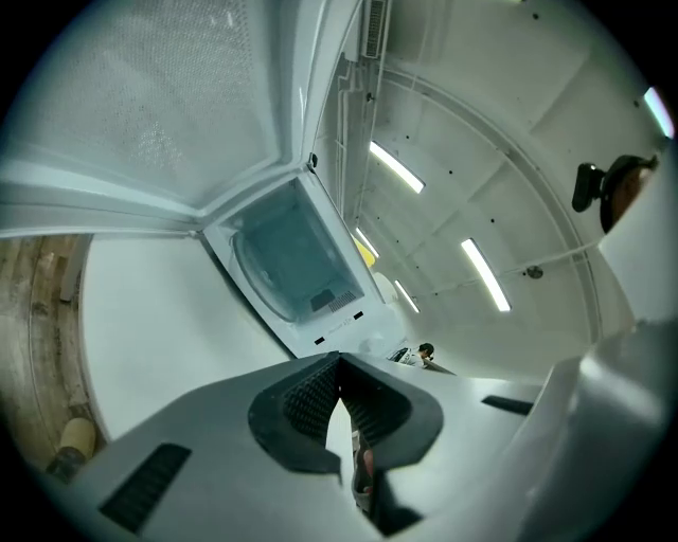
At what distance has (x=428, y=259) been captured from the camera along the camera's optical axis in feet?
12.445

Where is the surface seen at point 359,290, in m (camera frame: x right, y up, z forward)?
(0.046, -0.043, 0.354)

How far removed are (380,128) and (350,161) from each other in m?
1.064

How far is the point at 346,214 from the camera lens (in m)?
5.161

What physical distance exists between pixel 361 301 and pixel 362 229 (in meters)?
5.560

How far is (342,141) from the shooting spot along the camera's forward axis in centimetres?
285.7

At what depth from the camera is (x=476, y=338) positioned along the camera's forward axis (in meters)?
3.317

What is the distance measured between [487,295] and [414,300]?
265.5 cm

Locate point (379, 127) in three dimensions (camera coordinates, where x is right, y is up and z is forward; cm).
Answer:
(81.6, 289.4, 251.3)

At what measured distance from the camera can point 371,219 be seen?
5.027m

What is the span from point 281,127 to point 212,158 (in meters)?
0.080

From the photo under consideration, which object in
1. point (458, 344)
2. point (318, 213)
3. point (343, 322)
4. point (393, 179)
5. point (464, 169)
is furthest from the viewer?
point (458, 344)

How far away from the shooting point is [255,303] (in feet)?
0.917

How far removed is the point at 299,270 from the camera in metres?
0.533

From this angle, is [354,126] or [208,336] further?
[354,126]

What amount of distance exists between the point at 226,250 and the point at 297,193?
0.654 ft

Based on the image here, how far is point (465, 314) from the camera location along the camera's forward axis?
11.449 feet

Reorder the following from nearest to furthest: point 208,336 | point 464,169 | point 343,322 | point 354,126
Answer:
1. point 208,336
2. point 343,322
3. point 464,169
4. point 354,126

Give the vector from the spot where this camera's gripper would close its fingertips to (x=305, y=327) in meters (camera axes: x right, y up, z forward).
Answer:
(-0.082, -0.072, 0.230)

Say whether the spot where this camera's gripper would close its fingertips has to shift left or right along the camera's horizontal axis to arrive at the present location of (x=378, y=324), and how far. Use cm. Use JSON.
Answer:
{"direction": "right", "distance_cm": 7.6}

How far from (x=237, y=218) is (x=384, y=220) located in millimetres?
4704

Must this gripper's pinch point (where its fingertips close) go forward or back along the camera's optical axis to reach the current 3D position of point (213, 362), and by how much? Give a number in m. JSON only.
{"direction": "forward", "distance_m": 0.030}

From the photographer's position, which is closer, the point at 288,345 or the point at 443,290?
the point at 288,345

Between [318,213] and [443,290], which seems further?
[443,290]

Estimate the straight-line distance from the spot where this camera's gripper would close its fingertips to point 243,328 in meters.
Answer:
0.219

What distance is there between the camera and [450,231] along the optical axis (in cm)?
278.0

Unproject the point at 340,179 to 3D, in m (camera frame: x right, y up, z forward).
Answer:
(0.040, 2.434, 3.878)
